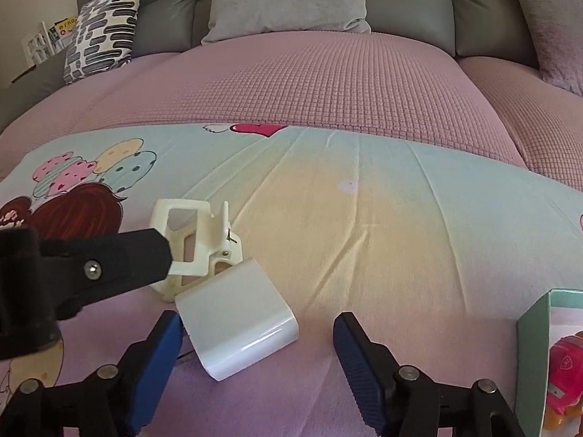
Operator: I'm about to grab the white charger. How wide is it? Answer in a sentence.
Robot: The white charger has a width of 41 mm.
